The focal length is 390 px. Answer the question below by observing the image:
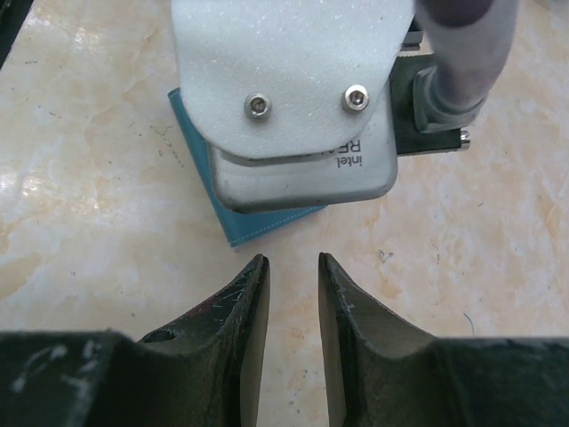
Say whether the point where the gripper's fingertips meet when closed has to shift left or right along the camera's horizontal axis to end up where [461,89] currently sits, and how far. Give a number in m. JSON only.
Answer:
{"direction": "right", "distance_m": 0.026}

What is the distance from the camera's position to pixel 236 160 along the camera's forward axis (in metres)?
0.080

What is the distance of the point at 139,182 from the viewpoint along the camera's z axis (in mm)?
238

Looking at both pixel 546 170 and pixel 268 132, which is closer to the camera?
pixel 268 132

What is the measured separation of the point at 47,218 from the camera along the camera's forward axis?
0.714 ft

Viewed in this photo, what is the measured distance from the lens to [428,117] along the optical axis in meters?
0.079

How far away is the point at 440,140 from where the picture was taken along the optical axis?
8.7 cm

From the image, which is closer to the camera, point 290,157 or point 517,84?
point 290,157

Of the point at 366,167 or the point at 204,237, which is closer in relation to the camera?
the point at 366,167

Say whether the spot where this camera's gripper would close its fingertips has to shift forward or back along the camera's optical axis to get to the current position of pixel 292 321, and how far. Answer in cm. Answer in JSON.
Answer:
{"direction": "forward", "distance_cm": 10.9}

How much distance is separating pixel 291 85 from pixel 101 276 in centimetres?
19.0

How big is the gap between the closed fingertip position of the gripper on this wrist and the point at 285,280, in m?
0.114

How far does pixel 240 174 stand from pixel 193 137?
17.9 cm

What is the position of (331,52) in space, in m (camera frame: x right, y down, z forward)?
(0.009, -0.032, 0.077)

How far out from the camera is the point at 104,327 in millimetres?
219

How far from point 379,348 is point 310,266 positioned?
20.0 centimetres

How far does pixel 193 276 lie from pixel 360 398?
19.1 cm

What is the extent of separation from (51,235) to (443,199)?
0.934 feet

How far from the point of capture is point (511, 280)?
335 millimetres

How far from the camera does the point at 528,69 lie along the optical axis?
0.391 metres

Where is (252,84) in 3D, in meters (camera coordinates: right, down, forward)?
(-0.006, -0.025, 0.076)

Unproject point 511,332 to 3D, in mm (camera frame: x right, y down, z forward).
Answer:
(200, 104, 326)

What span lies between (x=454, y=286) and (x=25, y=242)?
0.301m

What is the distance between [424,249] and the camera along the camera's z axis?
306mm

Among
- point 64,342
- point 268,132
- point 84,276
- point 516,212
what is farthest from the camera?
point 516,212

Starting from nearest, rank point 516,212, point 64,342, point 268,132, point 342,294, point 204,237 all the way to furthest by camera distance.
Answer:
point 64,342
point 268,132
point 342,294
point 204,237
point 516,212

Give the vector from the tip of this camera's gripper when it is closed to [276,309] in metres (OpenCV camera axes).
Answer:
(-0.009, 0.042, 0.106)
